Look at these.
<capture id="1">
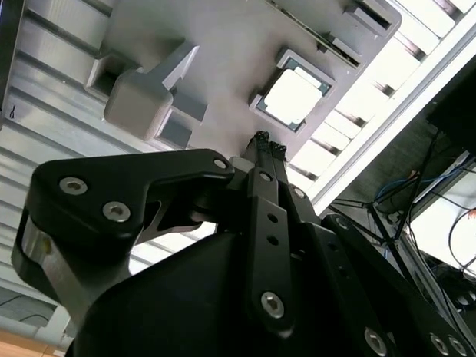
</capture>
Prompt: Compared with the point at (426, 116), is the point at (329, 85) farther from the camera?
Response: no

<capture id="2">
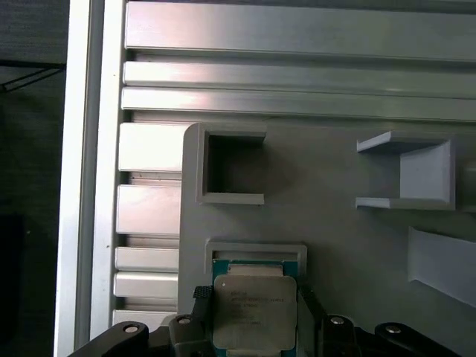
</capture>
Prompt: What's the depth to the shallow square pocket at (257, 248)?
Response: It's 17 cm away.

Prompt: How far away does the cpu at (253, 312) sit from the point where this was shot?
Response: It's about 15 cm away.

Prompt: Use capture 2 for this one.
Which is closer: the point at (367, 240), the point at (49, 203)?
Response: the point at (367, 240)

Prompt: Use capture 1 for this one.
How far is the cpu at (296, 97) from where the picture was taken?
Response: Roughly 28 cm from the viewpoint.

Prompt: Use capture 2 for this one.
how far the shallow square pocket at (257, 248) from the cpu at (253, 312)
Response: I get 3 cm.

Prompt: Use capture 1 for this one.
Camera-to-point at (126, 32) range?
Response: Somewhere near 27 cm.

